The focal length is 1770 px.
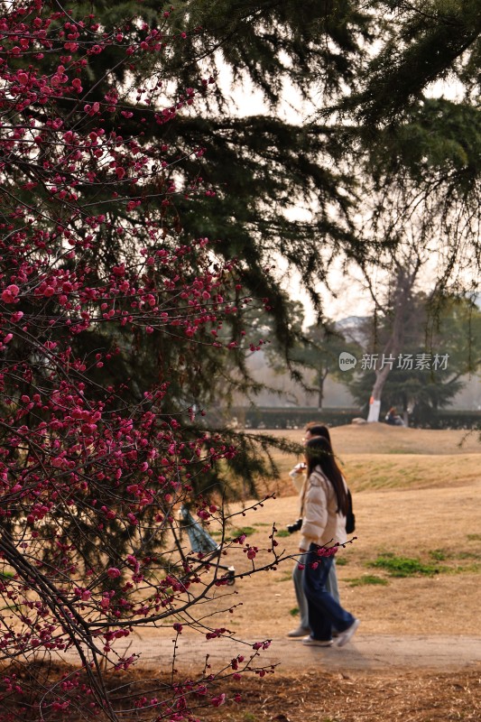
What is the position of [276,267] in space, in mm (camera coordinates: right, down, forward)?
(259, -669, 12692)

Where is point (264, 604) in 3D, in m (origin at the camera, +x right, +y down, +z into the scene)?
(0.30, 2.95, 21.47)

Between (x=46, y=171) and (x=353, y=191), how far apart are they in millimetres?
7484

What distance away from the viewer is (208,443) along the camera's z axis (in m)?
12.0

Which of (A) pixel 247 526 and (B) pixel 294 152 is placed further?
(A) pixel 247 526

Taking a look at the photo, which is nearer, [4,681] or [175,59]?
[4,681]

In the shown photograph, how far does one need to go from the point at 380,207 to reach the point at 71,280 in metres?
5.42

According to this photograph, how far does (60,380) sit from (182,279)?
282 cm

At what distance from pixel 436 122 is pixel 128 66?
2.84 m

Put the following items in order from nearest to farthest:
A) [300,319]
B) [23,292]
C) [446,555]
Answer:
[23,292], [300,319], [446,555]

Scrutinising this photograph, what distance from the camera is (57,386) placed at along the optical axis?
7.98m

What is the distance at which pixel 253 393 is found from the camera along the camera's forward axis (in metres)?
14.7

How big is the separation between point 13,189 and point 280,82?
4.21 metres

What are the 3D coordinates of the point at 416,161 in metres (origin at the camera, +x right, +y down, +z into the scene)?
(1.16, -1.31, 11.64)

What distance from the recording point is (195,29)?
33.2 feet

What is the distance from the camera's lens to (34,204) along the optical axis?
32.7 ft

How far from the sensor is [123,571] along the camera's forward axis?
427 inches

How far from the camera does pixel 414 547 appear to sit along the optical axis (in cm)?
2722

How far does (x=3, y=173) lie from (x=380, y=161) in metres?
2.81

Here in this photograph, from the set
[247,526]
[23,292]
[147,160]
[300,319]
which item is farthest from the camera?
[247,526]

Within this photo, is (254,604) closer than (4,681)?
No

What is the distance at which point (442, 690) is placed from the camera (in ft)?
37.8

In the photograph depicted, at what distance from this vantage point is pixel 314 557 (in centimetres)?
1348
